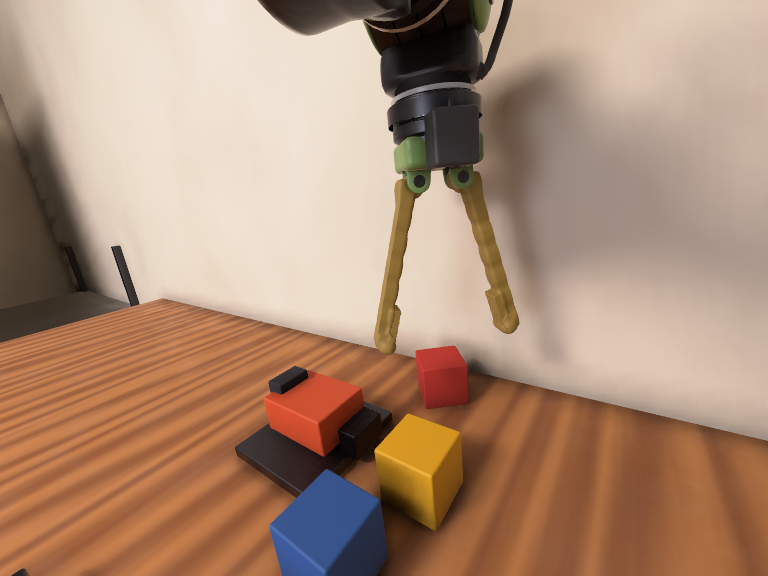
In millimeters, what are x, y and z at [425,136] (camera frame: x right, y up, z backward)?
(28, 103, -219)

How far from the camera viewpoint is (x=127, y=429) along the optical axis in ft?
1.263

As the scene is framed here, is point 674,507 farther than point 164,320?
No

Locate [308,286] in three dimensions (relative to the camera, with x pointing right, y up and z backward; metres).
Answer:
(-0.136, 0.003, -0.578)

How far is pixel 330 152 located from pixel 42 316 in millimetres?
1444

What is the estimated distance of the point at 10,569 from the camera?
237 mm

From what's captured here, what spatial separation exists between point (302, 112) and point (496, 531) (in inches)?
20.96

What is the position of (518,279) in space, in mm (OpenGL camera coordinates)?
(149, 9, -358)

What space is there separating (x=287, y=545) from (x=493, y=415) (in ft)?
0.758

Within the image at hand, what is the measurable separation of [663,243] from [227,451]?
0.455m

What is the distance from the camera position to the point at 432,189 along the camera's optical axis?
38.7 cm

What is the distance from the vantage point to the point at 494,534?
224 mm

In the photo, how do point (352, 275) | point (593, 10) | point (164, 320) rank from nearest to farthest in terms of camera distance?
point (593, 10)
point (352, 275)
point (164, 320)

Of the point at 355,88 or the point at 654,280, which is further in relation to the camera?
the point at 355,88

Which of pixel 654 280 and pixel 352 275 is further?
pixel 352 275

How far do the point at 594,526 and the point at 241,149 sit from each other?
679 mm

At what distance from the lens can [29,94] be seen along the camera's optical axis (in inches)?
49.26

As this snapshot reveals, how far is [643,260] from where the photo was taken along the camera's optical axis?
289 millimetres

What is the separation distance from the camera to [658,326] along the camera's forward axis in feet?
0.970

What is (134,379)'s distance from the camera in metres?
0.508

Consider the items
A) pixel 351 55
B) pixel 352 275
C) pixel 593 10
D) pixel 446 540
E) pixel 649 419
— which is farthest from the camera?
pixel 352 275

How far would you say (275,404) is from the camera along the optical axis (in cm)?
30.7
